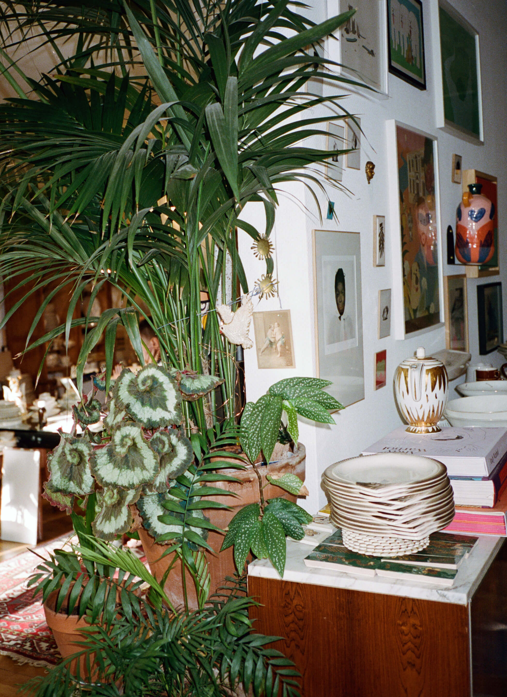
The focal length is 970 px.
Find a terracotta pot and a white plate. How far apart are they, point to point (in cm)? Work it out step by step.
Terracotta pot: at (221, 521), depth ≈ 197.6 cm
White plate: at (386, 469), depth ≈ 195.1 cm
Gap in the image plane ≈ 34.8 cm
Depth gap = 197.6 - 195.1 = 2.5 cm
Total distance = √(gap in the image plane² + depth gap²) = √(34.8² + 2.5²) = 34.9 cm
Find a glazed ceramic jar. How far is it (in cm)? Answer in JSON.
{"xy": [421, 392], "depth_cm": 235.8}
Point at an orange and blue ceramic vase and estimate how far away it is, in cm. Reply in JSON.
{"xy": [475, 227], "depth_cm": 320.5}
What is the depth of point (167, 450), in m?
1.827
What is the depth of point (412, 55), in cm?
289.4
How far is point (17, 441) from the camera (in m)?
4.219
